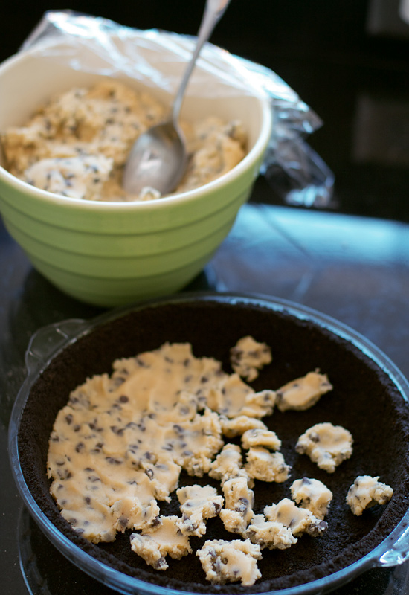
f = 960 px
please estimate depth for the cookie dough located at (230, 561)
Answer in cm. 54.2
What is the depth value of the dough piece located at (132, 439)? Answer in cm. 60.3
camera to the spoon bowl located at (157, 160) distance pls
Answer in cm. 68.0
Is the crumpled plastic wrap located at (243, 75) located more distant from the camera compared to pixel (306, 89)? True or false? False.
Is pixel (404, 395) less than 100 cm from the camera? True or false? True.
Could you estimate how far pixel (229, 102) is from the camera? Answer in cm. 70.4
